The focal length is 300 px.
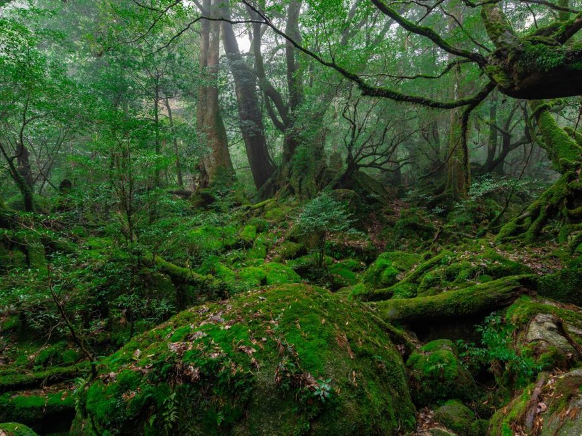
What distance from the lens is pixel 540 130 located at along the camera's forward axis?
818 centimetres

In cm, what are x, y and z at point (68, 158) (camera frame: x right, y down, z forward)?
(-449, -121, 632)

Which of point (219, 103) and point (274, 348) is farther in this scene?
point (219, 103)

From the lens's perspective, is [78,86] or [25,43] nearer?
[25,43]

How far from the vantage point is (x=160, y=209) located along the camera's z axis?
26.0 feet

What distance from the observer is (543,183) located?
57.0ft

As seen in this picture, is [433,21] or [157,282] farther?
[433,21]

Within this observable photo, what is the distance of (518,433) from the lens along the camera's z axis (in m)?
2.66

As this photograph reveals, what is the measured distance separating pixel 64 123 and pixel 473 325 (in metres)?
13.5

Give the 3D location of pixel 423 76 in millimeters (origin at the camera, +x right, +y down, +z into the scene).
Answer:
(2771, -2956, 6158)

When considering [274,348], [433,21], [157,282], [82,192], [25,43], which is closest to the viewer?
[274,348]

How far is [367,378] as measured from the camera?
126 inches

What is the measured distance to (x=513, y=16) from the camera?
13090 millimetres

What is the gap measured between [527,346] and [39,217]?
6.88m

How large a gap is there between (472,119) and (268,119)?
1265 cm

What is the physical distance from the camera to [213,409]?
9.25 feet

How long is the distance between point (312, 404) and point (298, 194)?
12.9 metres

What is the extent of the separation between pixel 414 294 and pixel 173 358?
492 centimetres

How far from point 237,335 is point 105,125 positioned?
10181mm

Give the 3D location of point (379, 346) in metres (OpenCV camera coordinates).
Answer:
(1.15, 1.65, 3.83)

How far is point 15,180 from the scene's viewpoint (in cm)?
920

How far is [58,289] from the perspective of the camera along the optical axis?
16.6ft

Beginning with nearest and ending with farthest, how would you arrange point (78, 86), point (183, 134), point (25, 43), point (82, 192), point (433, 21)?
point (82, 192)
point (25, 43)
point (78, 86)
point (183, 134)
point (433, 21)
